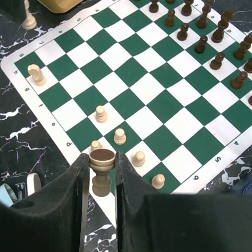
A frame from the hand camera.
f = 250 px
Kindly provide the distance between the rook @ (102, 162) and pixel (238, 179). I need it in cm. A rough figure will do. Answer: 24 centimetres.
is the rook @ (102, 162) closer than 7 centimetres to the camera
(Y/N) Answer: N.
What distance is there between pixel (141, 29) and pixel (213, 86) in cm? A rough figure will do. Answer: 15 centimetres.
Is the distance from the camera to pixel (213, 86) greater than the distance to pixel (238, 179)? (Y/N) Answer: Y.
How much distance separates the camera from pixel (101, 176) in cm? A rough figure will do. Answer: 14 centimetres.
Which of pixel (141, 29) and pixel (166, 107) is at the front, depth-wise? Answer: Pixel (166, 107).
